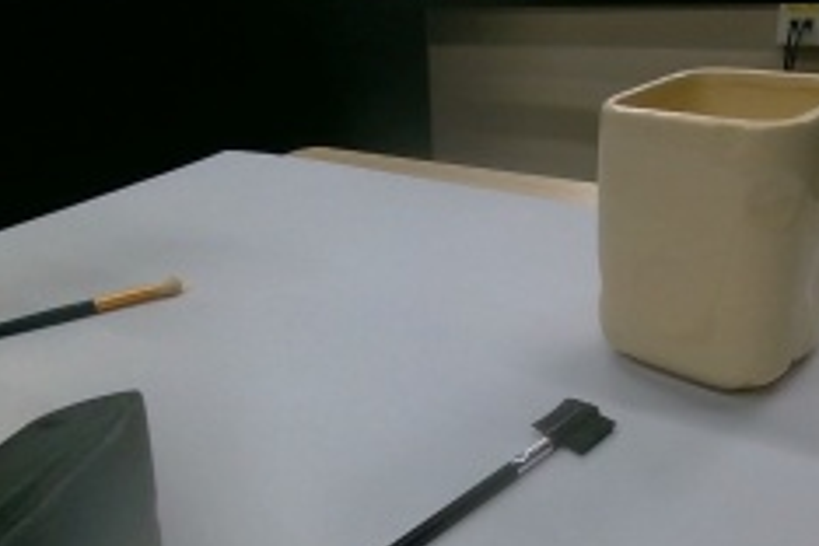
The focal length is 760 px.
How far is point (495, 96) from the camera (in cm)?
176.1
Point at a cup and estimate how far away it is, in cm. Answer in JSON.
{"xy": [729, 225], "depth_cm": 26.9}
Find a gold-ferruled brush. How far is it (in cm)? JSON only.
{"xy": [36, 320], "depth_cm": 42.5}
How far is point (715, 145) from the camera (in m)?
0.26
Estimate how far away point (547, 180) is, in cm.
63.6
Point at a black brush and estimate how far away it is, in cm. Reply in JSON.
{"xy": [414, 540], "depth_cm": 25.2}
